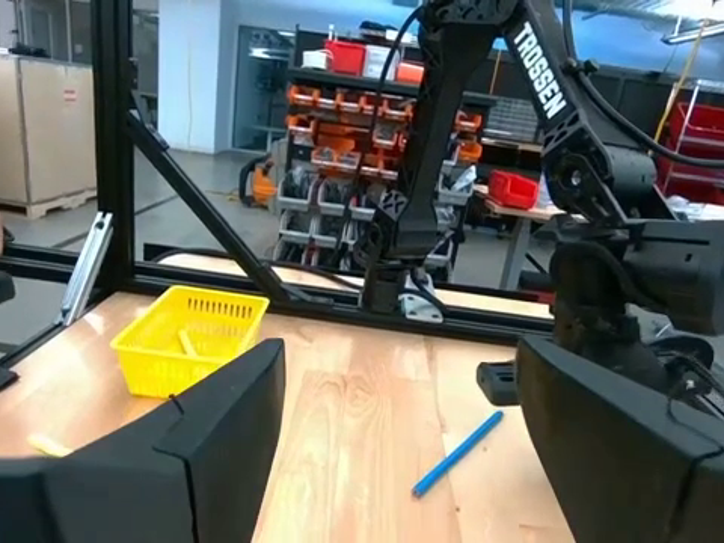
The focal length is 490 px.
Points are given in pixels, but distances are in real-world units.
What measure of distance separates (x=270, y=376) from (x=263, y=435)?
0.034 ft

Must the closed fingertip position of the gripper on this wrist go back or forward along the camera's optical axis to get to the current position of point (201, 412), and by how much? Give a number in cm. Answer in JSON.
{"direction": "back", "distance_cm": 4.0}

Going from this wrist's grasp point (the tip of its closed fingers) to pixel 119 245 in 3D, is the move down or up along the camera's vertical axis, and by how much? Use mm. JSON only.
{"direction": "up", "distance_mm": 53}

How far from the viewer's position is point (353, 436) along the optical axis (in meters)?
0.43

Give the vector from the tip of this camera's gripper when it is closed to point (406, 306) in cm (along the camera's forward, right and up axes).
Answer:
(55.6, 5.2, -3.0)

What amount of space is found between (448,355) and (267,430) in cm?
53.7

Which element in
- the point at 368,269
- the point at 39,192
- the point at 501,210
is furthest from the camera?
the point at 39,192

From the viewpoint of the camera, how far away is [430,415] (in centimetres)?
48.0

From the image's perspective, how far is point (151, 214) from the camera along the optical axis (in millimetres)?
3551

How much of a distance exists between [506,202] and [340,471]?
1.99 meters

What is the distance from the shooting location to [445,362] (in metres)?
0.59

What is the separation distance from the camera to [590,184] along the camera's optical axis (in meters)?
0.37

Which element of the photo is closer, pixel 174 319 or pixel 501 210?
pixel 174 319

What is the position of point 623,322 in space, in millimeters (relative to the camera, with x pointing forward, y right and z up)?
(376, 201, -39)

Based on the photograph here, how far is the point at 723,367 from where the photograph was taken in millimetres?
2653

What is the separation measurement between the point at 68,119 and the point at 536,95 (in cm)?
395.7

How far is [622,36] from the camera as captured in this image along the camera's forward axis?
444.8cm

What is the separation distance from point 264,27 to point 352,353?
191.63 inches

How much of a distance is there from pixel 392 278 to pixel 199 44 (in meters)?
4.92

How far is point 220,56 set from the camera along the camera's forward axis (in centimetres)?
475.9

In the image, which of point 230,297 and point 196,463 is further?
point 230,297

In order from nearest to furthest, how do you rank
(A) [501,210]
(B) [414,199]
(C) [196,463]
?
(C) [196,463] < (B) [414,199] < (A) [501,210]

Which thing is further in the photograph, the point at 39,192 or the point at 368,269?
the point at 39,192

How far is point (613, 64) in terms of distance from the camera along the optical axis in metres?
4.47

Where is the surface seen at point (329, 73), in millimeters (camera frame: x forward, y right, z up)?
(2144, -145, 876)

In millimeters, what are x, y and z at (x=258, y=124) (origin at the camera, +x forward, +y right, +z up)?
(4988, -1069, 1514)

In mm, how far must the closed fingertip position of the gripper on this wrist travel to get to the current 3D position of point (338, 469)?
316
